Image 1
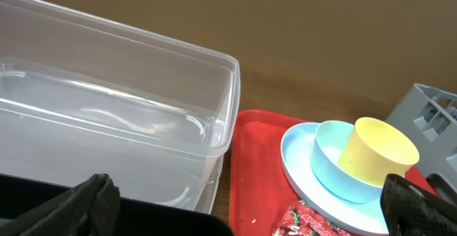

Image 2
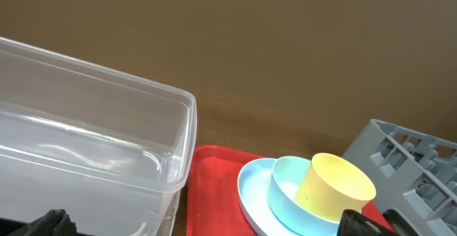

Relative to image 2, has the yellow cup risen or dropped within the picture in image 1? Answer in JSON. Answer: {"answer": "risen"}
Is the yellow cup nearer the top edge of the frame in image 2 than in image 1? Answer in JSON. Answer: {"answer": "no"}
